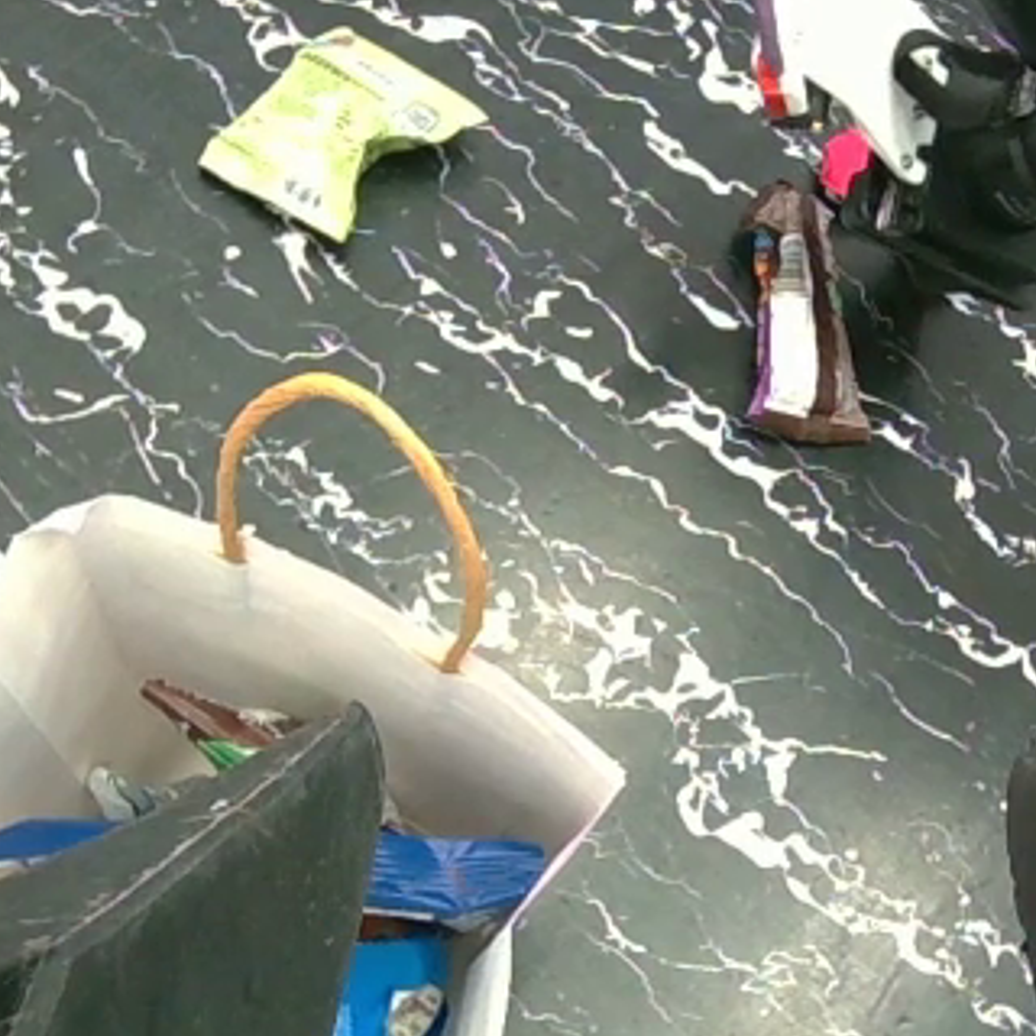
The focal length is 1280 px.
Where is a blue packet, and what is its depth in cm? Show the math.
Position in the image: (448, 882)
Endpoints: (451, 927), (460, 840)
Apparent size = sqrt((460 - 451)^2 + (927 - 840)^2) = 87 px
Physical size: about 2.2 cm
Depth = focal length * physical size / apparent size = 1280 * 2.2 / 87 = 32.4 cm
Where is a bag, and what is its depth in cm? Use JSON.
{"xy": [118, 597], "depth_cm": 31.6}
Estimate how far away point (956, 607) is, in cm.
56.4
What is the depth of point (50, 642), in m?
0.31
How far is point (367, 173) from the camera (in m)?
0.56
